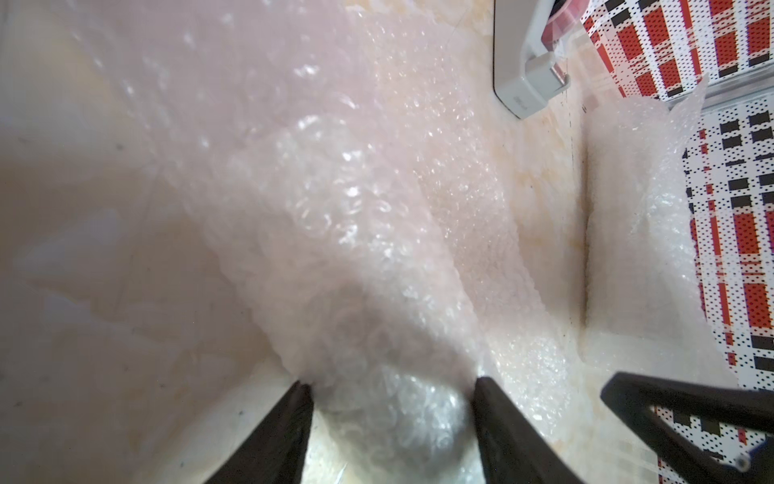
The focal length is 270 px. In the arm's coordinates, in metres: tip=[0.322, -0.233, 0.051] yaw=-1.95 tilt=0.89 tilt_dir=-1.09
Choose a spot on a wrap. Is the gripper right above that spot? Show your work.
Wrap: at (398, 418)
Where the gripper would land: (391, 393)
Error right in the picture ≈ -0.007 m, ignoring height (the point only appears right of the landing spot because of the viewpoint)
Error up in the picture ≈ -0.003 m
Picture right, in the arm's axes = (cos(yaw), sin(yaw)) = (cos(-1.95), sin(-1.95)) = (-0.370, -0.929)
Picture up, in the arm's axes = (-sin(yaw), cos(yaw)) = (0.929, -0.370)
Move = error right × picture right + error up × picture up = -0.007 × (-0.370, -0.929) + (-0.003) × (0.929, -0.370) = (0.000, 0.008) m
Target = tip + move = (0.322, -0.233) + (0.000, 0.008) = (0.322, -0.225) m
Length of the move = √(0.000² + 0.008²) = 0.008 m
Lined up (within 0.02 m)? 0.008 < 0.02, so yes
